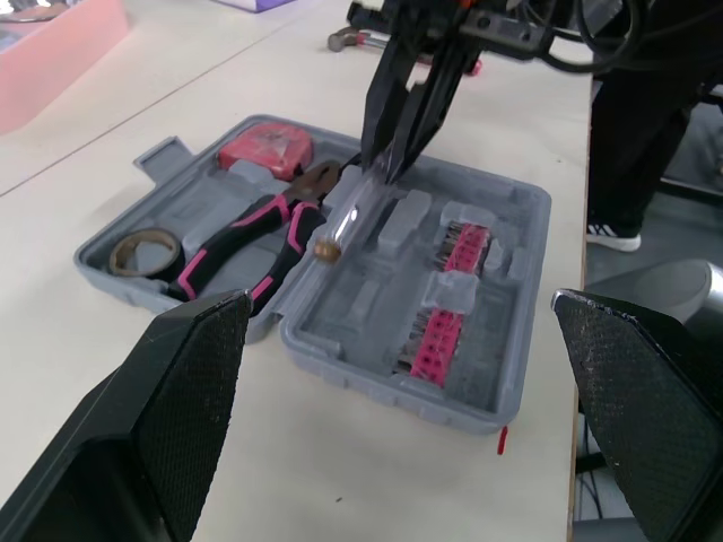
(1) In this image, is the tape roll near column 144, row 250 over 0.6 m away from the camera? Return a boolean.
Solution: false
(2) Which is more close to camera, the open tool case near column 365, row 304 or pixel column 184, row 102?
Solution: open tool case near column 365, row 304
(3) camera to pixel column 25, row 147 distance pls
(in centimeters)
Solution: 34.8
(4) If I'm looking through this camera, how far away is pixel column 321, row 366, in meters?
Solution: 0.212
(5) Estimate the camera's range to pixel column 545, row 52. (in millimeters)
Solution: 198
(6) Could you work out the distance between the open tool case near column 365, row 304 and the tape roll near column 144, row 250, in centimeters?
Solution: 13.7
